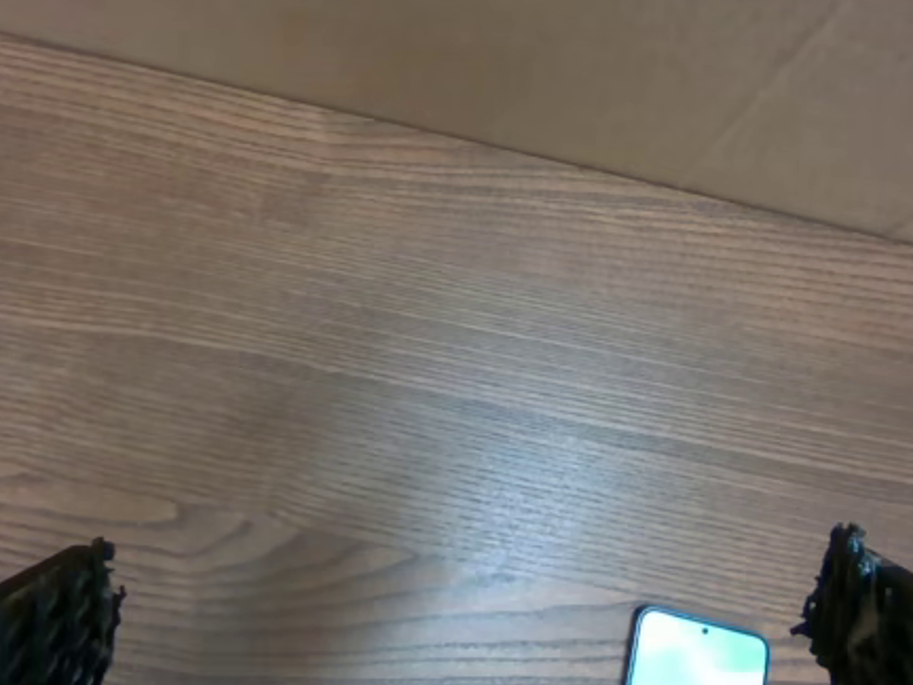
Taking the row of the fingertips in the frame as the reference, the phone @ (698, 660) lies below it.
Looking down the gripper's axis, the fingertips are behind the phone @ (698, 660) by 18.8 centimetres.
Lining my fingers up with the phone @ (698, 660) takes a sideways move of 13.9 centimetres to the right.
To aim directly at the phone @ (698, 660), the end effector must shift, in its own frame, down.
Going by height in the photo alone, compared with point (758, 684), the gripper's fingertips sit higher.
